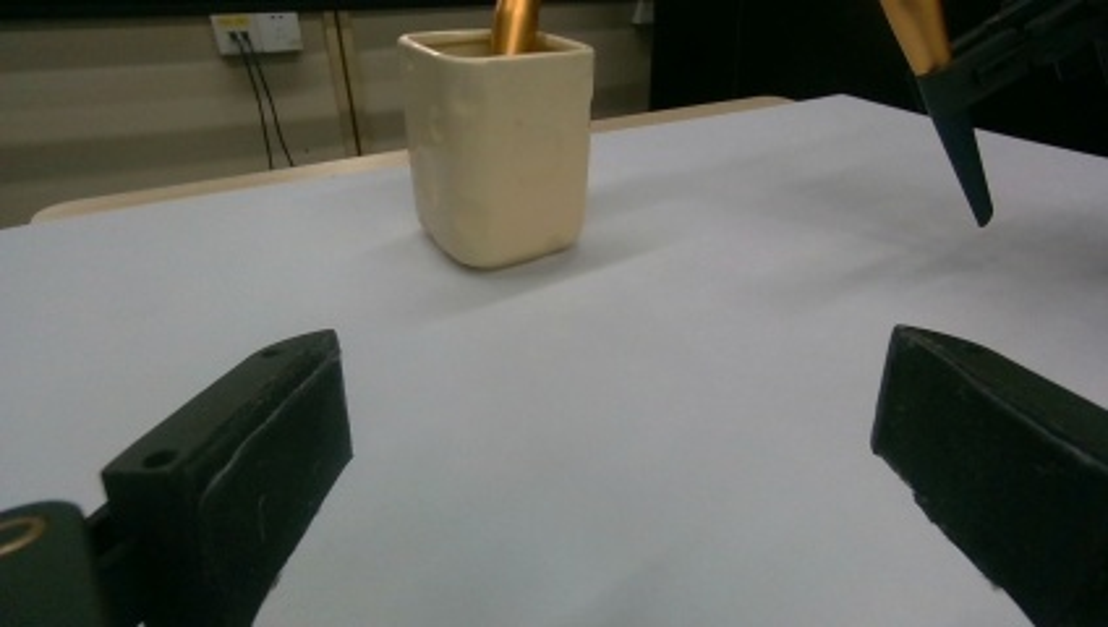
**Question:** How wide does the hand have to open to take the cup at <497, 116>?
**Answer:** about 9.4 centimeters

